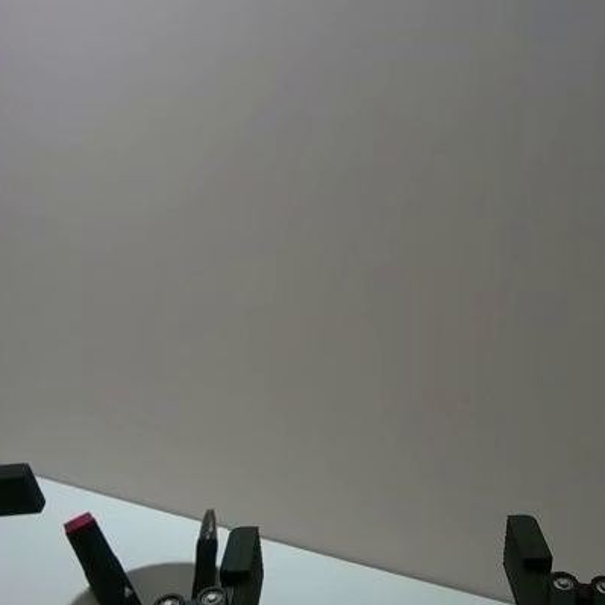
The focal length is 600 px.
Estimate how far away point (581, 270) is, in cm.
38.6
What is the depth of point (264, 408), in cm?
54.6
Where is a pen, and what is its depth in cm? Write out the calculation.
Pixel: (100, 584)
Endpoints: (94, 597), (129, 580)
Size in pixels = √((129 − 94)² + (597 − 580)²) = 39 px
Actual size ≈ 1.9 cm
Depth = focal length × actual size / size in pixels = 600 × 1.9 / 39 = 29.2 cm
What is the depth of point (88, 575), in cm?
30.4
